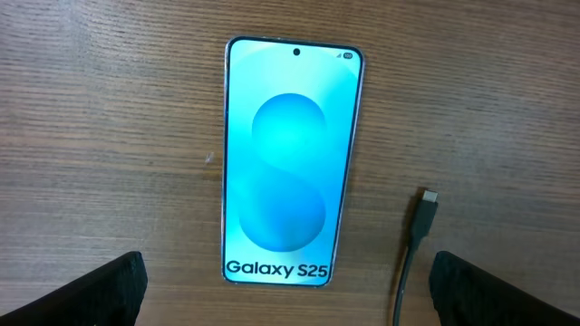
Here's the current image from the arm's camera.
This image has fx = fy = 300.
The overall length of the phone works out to 14 centimeters.
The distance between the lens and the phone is 15 centimeters.
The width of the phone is 7 centimeters.
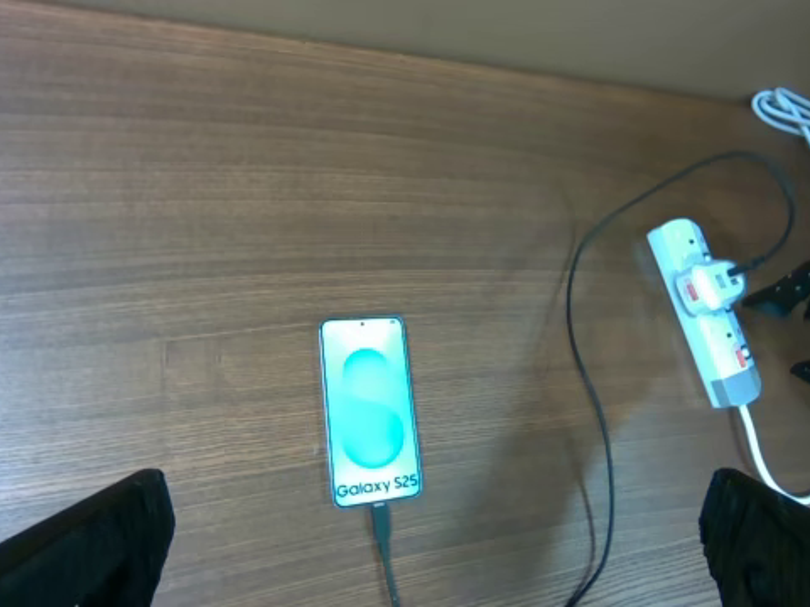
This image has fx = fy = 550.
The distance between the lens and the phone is 43 centimeters.
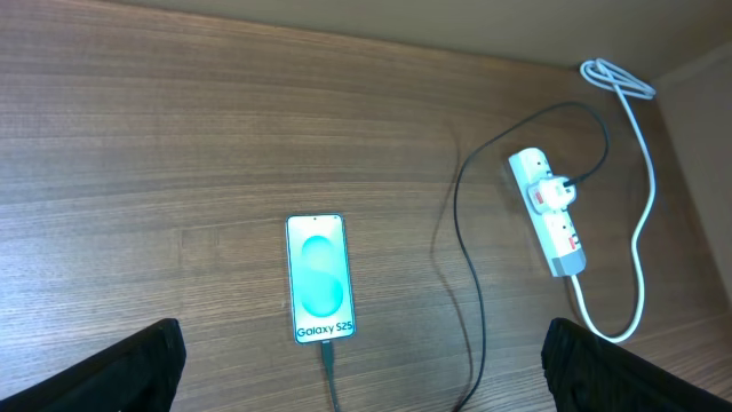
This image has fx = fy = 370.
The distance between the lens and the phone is 43 centimeters.
